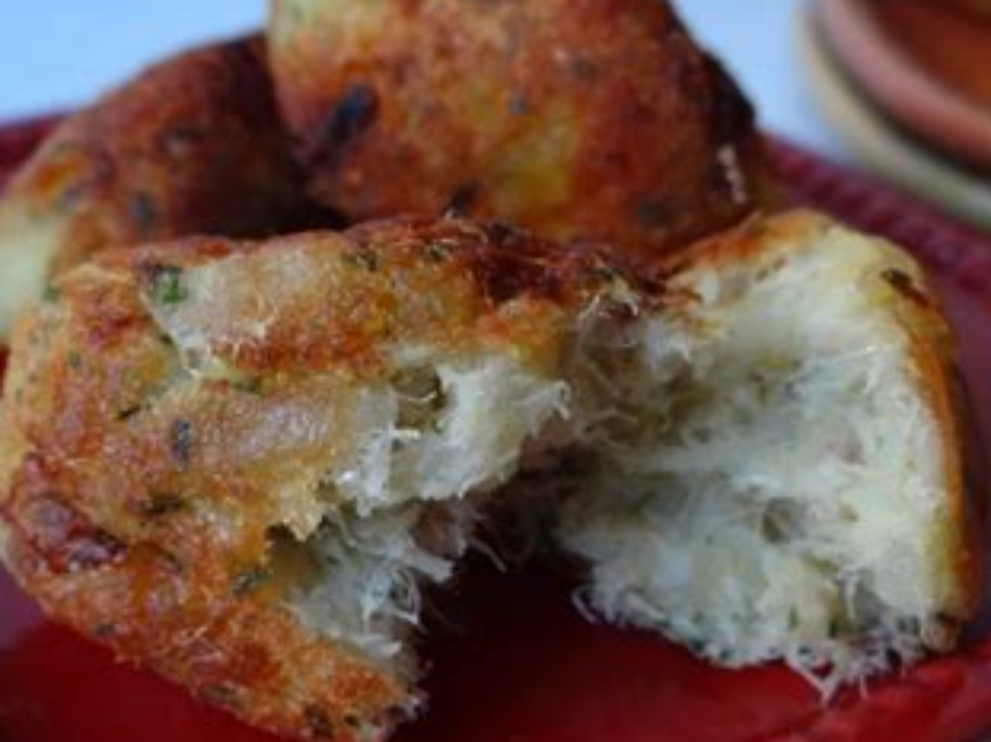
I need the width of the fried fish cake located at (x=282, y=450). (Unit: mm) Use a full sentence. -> For the fried fish cake located at (x=282, y=450), the width is 44 mm.
